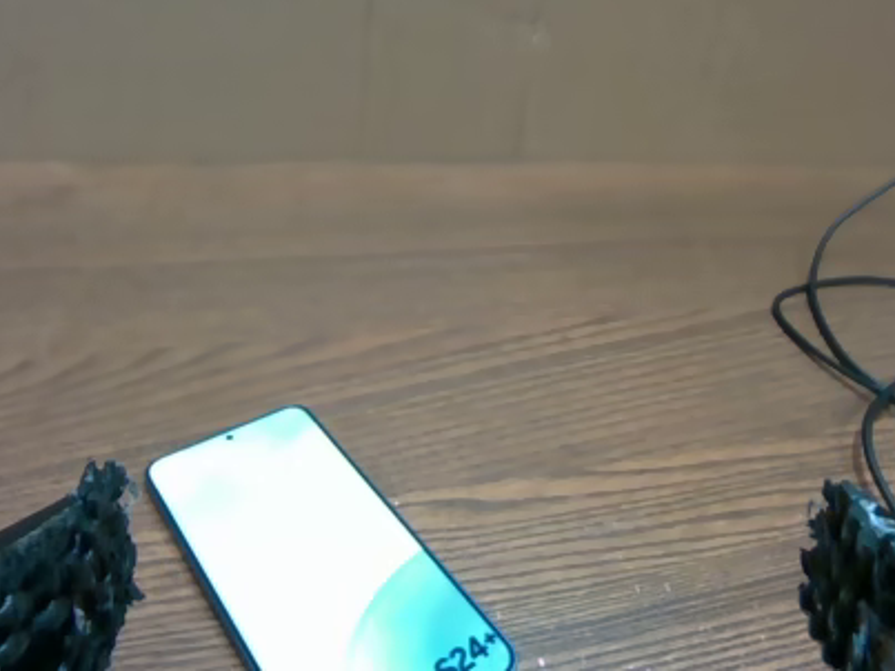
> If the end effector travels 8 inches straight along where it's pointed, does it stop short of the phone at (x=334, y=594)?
no
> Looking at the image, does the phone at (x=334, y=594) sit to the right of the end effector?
no
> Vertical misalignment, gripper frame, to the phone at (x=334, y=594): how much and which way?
Looks like 5.8 inches down.
